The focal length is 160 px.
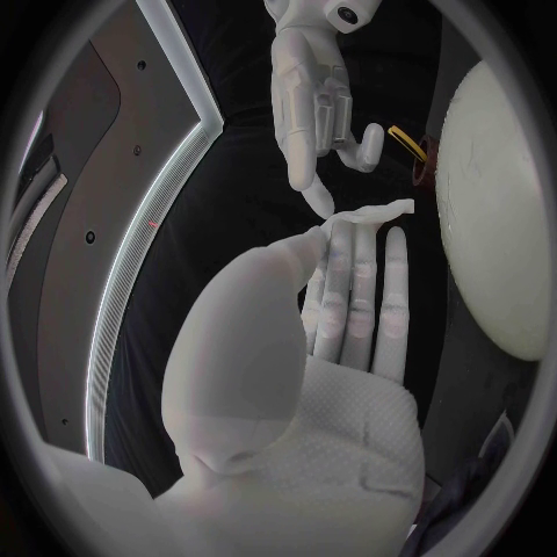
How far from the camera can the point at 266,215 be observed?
703mm

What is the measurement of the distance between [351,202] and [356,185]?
91 mm

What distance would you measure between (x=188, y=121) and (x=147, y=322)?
1.204 m

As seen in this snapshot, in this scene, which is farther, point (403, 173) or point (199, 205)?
point (199, 205)

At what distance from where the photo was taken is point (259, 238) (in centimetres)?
68.1

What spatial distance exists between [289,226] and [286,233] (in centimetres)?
2.9

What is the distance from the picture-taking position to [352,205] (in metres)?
0.597

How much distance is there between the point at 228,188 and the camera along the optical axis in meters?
0.840

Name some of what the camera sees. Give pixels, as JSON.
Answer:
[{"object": "balloon", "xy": [501, 197]}]

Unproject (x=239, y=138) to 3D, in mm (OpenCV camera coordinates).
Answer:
(-298, -828, 965)

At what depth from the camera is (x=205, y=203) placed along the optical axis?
2.847ft

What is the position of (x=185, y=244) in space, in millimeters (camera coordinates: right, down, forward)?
(-569, -166, 835)

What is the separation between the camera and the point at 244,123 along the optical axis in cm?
99.1

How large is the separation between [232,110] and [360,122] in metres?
0.967

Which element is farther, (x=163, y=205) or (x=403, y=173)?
(x=163, y=205)

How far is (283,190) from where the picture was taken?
2.336 feet

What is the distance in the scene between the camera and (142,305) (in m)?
0.848
